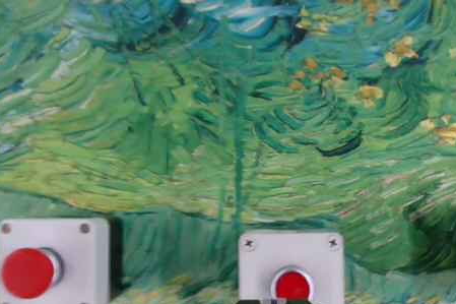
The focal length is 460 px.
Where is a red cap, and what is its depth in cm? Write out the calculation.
Location: (26, 269)
Edges: (8, 291), (45, 254)
Size in the image = √((45 - 8)² + (291 - 254)²) = 52 px
Actual size ≈ 3.4 cm
Depth = focal length × actual size / size in the image = 460 × 3.4 / 52 = 30.1 cm
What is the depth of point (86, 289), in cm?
33.8
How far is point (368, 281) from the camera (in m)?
0.405
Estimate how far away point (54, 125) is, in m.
0.408
